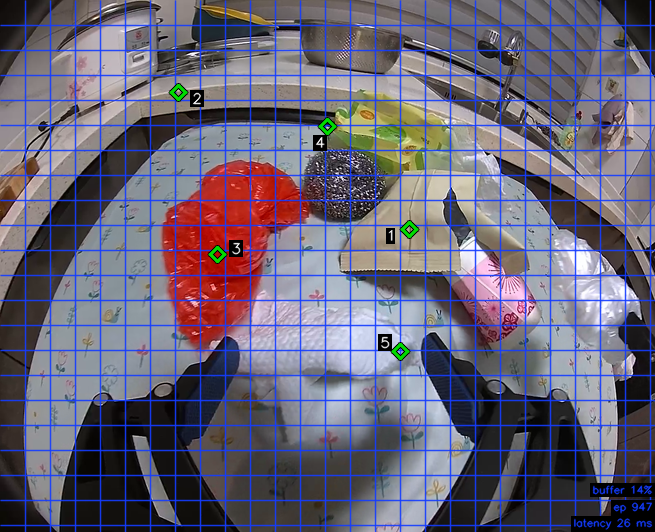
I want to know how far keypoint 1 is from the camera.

164 millimetres.

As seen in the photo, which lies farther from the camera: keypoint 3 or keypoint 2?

Keypoint 2.

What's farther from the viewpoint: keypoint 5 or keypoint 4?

Keypoint 4.

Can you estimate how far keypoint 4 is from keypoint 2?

254 millimetres.

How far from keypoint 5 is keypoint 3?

109 millimetres.

